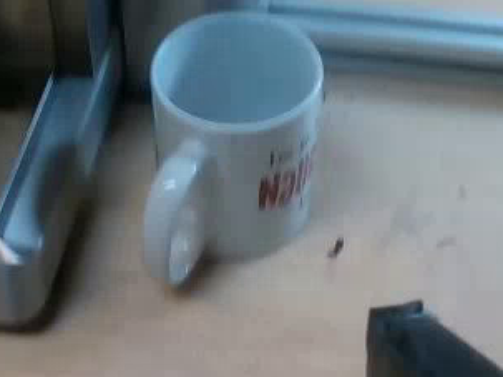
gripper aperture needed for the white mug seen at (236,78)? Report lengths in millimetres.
about 74 millimetres

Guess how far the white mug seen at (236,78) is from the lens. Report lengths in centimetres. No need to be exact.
about 52 centimetres

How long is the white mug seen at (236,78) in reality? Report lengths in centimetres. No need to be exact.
about 12 centimetres

